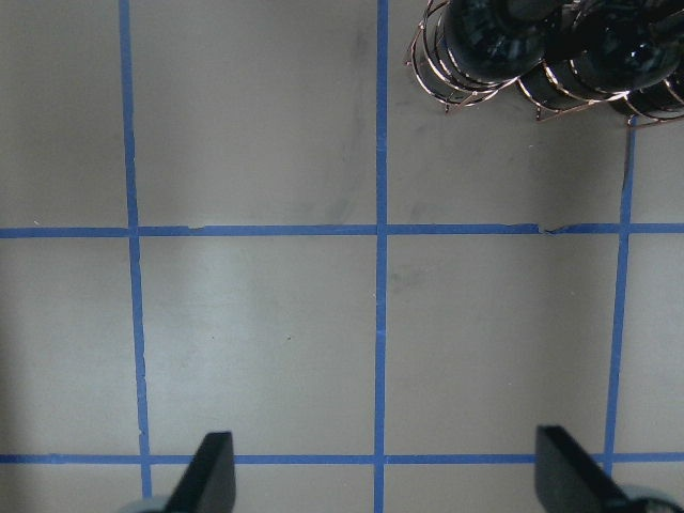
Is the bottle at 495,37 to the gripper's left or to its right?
right
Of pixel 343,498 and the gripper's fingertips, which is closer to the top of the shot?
the gripper's fingertips
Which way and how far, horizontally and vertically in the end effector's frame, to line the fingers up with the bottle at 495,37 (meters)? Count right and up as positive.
(0.078, 0.177)
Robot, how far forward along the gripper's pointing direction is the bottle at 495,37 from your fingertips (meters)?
0.152
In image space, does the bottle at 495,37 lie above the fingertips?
yes
